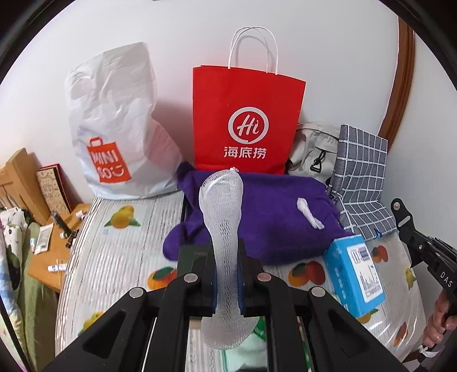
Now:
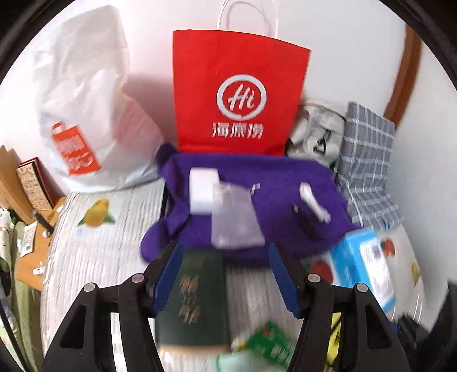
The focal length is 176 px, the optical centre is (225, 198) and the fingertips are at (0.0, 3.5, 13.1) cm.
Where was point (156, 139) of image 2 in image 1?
[176, 157]
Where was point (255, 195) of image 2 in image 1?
[260, 206]
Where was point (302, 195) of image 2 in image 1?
[299, 207]
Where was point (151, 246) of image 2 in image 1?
[174, 244]
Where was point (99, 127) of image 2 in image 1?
[133, 145]
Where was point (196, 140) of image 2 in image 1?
[211, 160]
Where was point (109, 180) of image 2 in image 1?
[135, 190]
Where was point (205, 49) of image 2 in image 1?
[219, 84]
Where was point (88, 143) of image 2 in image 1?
[122, 158]
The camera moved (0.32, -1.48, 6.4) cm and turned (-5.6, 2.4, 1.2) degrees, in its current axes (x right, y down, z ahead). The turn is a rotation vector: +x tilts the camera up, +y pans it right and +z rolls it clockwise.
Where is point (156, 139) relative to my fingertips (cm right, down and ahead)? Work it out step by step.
In image 1: (176, 157)
Lens distortion: small
Corrected for the turn = (176, 157) rotated by (5.6, -2.4, -1.2) degrees = (165, 139)
Shift in x = 165 - 156 = 9 px, too small to triangulate
Estimated depth ≈ 29.7 cm
Right of the camera ≈ -12.9 cm
Down from the camera ≈ -11.0 cm
From the fingertips = (right, down, depth) - fingertips = (-12.9, -11.0, 29.7) - (0.0, 3.5, 13.1) = (-12.9, -14.5, 16.6) cm
Between the fingers? no
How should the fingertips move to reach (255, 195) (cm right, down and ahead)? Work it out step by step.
In image 1: (260, 206)
Lens distortion: small
Corrected for the turn = (260, 206) rotated by (5.6, -2.4, -1.2) degrees = (252, 188)
Shift in y = 188 - 195 = -7 px, too small to triangulate
Estimated depth ≈ 32.7 cm
Right of the camera ≈ 5.7 cm
Down from the camera ≈ -0.7 cm
From the fingertips = (right, down, depth) - fingertips = (5.7, -0.7, 32.7) - (0.0, 3.5, 13.1) = (5.7, -4.2, 19.6) cm
Between the fingers? no
